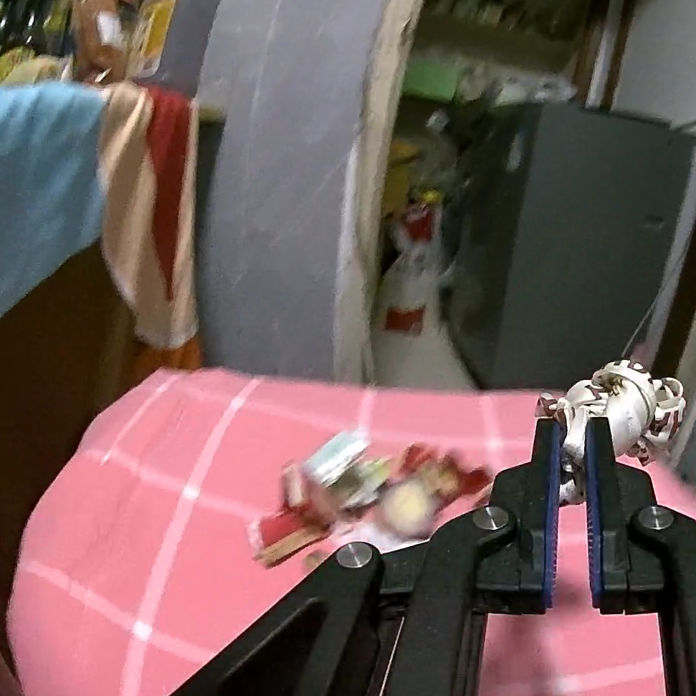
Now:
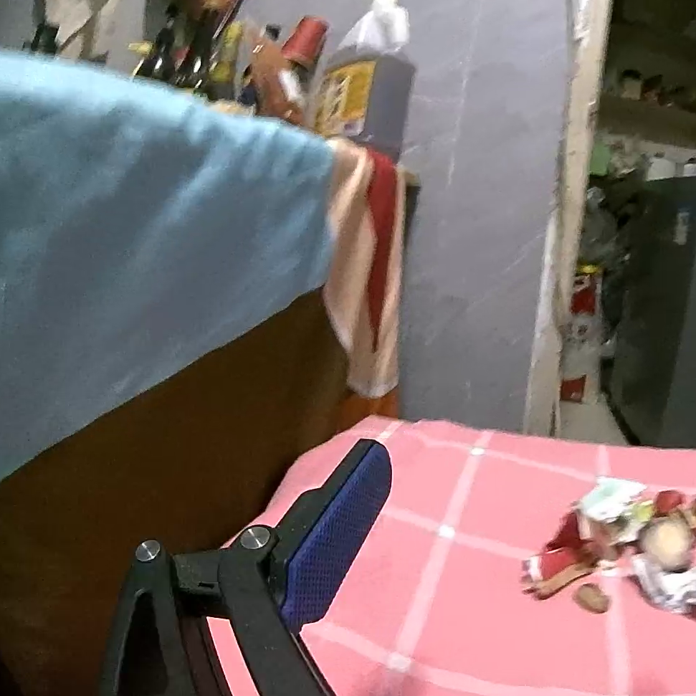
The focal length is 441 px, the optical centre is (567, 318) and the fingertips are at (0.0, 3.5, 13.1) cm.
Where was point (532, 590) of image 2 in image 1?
[259, 556]
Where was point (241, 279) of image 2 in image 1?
[1, 252]
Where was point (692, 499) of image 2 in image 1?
[443, 456]
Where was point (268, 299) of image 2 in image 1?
[33, 267]
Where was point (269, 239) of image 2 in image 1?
[30, 206]
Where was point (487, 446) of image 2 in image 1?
[249, 396]
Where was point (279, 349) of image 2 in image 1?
[74, 303]
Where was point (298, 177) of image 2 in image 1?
[61, 136]
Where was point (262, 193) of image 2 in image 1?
[21, 162]
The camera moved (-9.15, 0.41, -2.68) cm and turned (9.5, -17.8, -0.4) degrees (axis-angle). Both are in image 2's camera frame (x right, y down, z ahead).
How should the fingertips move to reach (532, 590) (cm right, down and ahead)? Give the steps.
Match in image 1: (259, 556)
Lens distortion: too large to triangulate
Depth by eye ≈ 21.6 cm
Right of the camera ≈ -2.0 cm
Down from the camera ≈ 15.5 cm
From the fingertips = (right, down, depth) − fingertips = (-2.0, 15.5, 21.6) − (0.0, 3.5, 13.1) = (-2.0, 12.0, 8.5) cm
Is that point where the fingertips would close? no
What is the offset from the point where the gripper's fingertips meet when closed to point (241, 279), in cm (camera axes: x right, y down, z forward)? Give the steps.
Match in image 1: (1, 252)
Lens distortion: too large to triangulate
Depth by eye ≈ 20.5 cm
Right of the camera ≈ -19.0 cm
Down from the camera ≈ -2.3 cm
From the fingertips = (right, down, depth) − fingertips = (-19.0, -2.3, 20.5) − (0.0, 3.5, 13.1) = (-19.0, -5.8, 7.4) cm
Is that point where the fingertips would close? no
